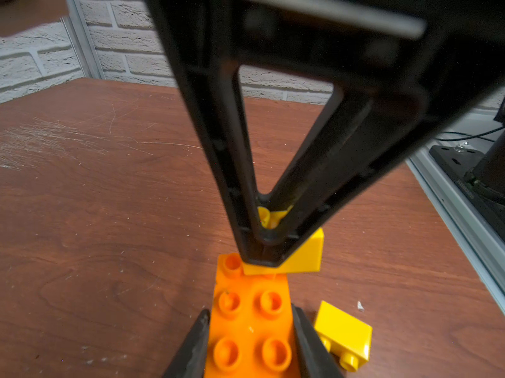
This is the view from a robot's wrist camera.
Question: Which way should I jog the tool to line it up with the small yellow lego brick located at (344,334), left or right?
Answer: Easy: right.

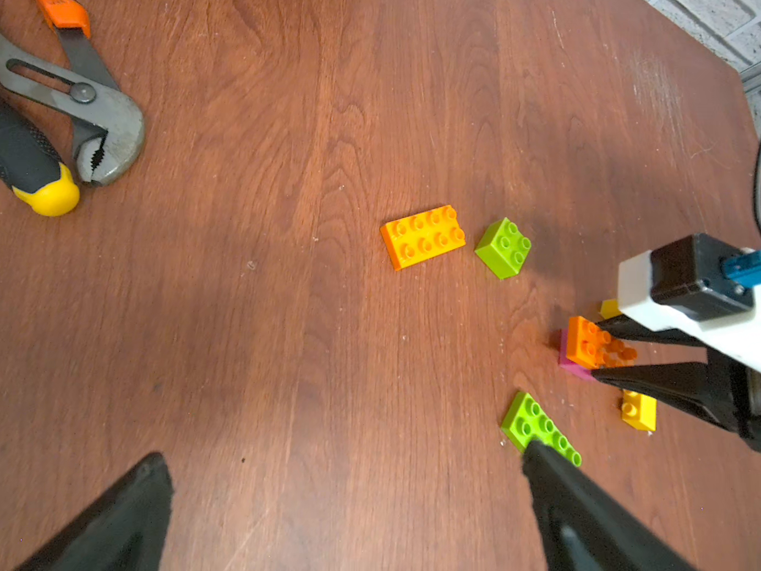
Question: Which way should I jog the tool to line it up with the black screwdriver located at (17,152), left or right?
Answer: Easy: left.

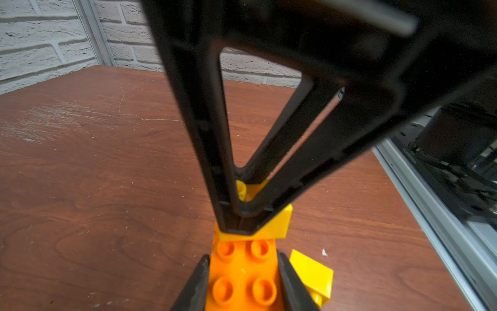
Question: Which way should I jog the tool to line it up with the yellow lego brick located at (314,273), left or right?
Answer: Easy: right.

